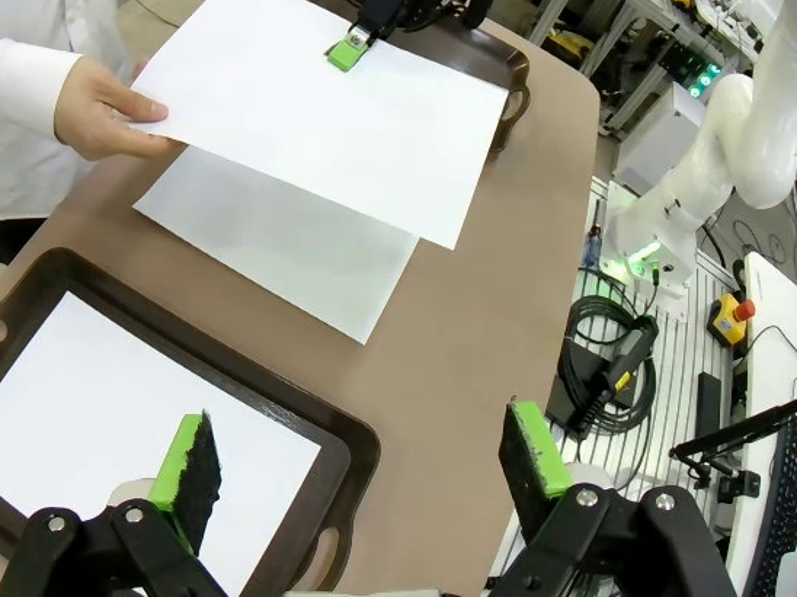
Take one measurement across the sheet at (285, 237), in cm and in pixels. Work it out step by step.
Actual size ≈ 29.5 cm
Edges: (164, 174), (391, 292)
Size in the image = √((391 − 164)² + (292 − 174)²) = 256 px
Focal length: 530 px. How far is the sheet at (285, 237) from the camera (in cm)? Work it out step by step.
Distance from the camera = focal length × actual size ÷ size in the image = 530 × 29.5 ÷ 256 = 61.1 cm
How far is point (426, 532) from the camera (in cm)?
46.6
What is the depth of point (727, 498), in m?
0.672
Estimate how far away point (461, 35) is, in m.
0.845
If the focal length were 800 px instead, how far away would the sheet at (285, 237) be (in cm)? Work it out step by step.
Distance from the camera = focal length × actual size ÷ size in the image = 800 × 29.5 ÷ 256 = 92.2 cm
